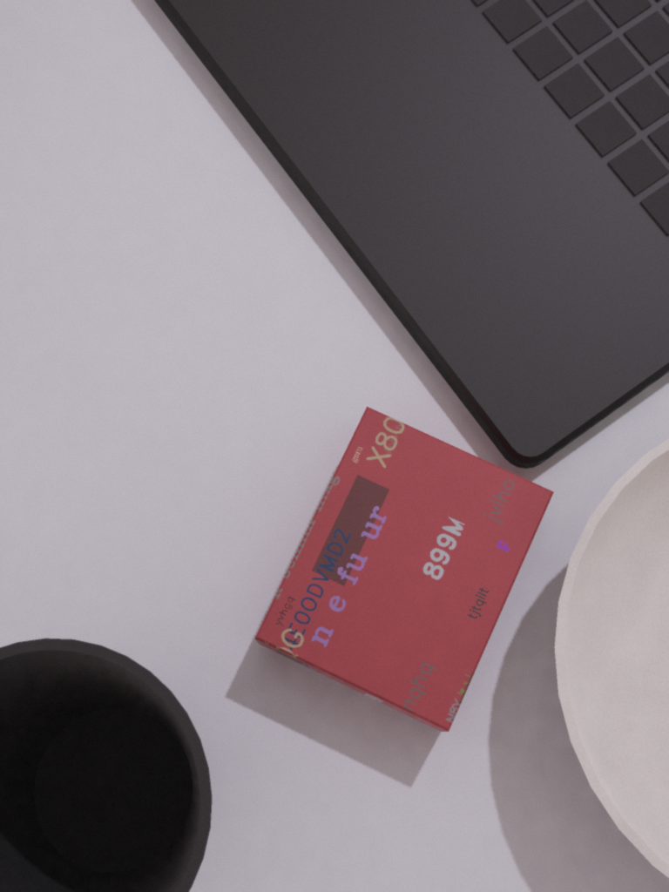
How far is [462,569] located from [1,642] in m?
0.160

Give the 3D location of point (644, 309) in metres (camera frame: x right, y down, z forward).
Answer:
(0.110, -0.049, 0.437)

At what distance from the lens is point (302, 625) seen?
396 mm

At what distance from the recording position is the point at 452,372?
0.432 meters

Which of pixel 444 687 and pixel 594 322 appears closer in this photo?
pixel 444 687

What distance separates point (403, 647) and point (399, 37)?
0.749 ft

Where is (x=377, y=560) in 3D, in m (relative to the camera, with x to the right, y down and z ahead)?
(0.014, 0.037, 0.401)

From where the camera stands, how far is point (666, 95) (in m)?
0.455

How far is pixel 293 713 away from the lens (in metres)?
0.416

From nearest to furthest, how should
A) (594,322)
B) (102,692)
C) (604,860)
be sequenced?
(102,692) < (604,860) < (594,322)

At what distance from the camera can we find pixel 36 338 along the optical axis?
445 millimetres

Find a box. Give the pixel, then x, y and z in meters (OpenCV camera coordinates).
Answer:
(405, 569), at (0.023, 0.040, 0.400)

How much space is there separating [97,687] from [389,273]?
0.177 meters

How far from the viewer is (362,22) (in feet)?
1.517

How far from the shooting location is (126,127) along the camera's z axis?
465 millimetres

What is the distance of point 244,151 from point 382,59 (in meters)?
0.062

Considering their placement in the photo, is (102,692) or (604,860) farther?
(604,860)

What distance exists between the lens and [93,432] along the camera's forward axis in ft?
1.435
